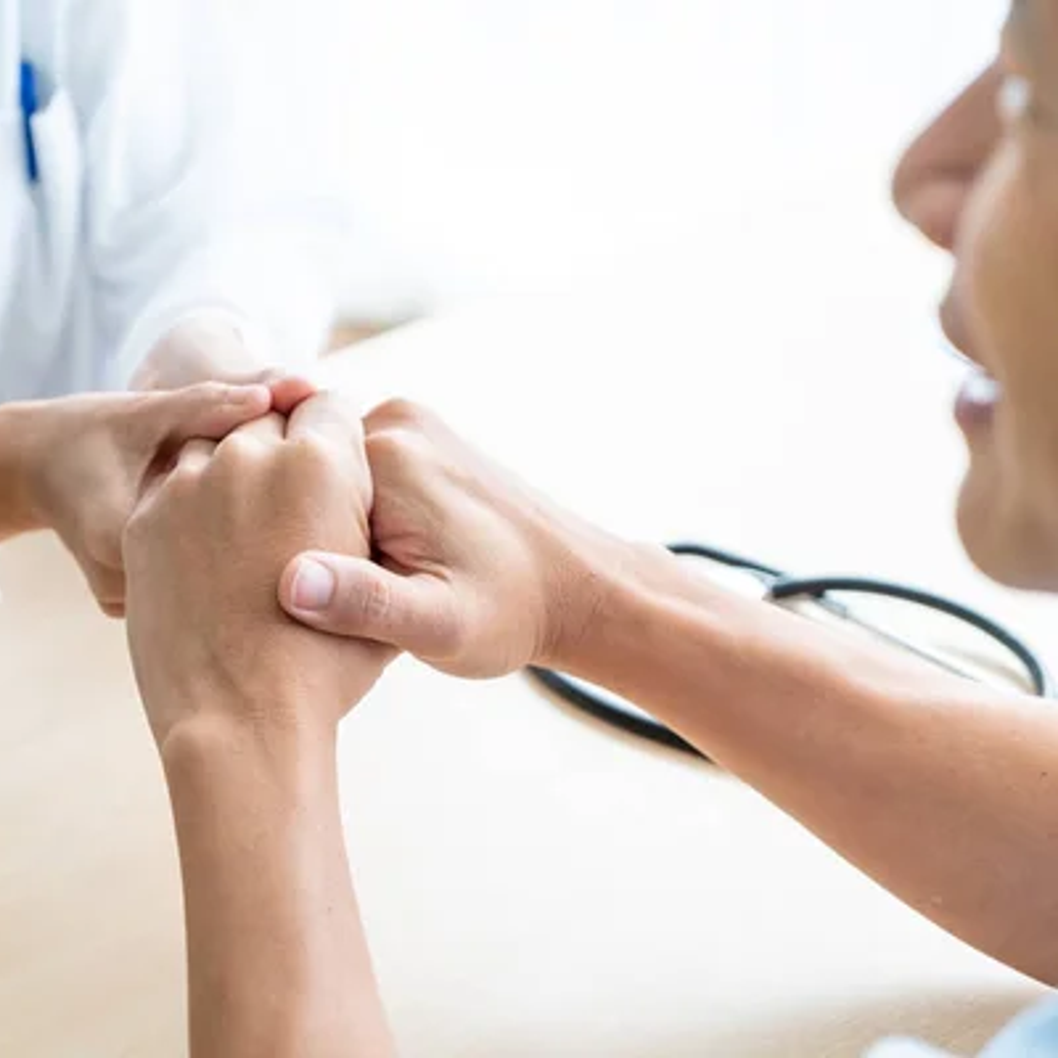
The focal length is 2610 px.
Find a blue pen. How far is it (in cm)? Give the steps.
Location: (27, 115)
Opposite edges: (25, 59), (33, 181)
Span in pixels = √((33 - 25)² + (181 - 59)²) = 122 px
True span ≈ 6.6 cm
Depth = focal length · true span / span in pixels = 2610 · 6.6 / 122 = 141.2 cm
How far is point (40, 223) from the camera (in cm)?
145.7
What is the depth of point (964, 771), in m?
1.03
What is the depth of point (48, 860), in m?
1.06
